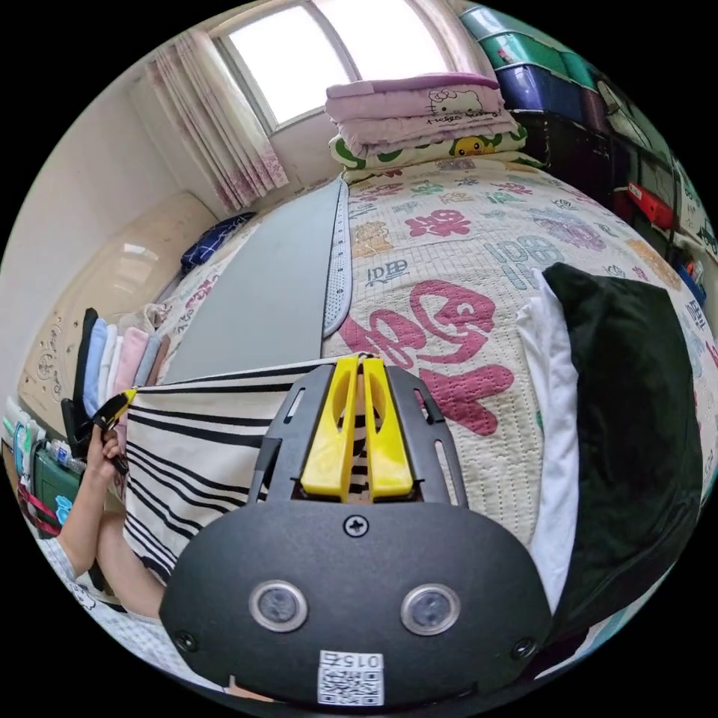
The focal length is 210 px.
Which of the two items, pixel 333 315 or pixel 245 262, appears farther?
pixel 245 262

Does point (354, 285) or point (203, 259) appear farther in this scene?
point (203, 259)

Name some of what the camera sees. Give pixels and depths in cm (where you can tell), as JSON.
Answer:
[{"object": "striped short sleeve", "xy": [198, 441]}, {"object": "quilt", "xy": [449, 247], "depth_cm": 38.3}]

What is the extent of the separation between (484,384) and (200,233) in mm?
2483

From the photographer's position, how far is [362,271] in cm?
43.3

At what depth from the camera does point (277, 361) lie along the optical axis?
35.4 cm

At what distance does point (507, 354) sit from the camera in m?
0.234

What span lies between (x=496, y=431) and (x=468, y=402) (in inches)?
1.88

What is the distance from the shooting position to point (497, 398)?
0.214m

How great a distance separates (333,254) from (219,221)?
2.228m

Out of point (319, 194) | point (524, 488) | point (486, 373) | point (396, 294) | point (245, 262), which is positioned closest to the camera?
point (524, 488)

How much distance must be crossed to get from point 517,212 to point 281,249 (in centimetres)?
75.0

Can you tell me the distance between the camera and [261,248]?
0.767m

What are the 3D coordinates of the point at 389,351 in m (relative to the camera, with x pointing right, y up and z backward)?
(0.051, 0.018, -0.303)

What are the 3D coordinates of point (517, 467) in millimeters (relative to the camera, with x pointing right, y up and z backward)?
(175, -110, -171)

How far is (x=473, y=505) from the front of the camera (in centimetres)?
17.2

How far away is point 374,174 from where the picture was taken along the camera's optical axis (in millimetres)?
922

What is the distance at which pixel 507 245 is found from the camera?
1.078ft
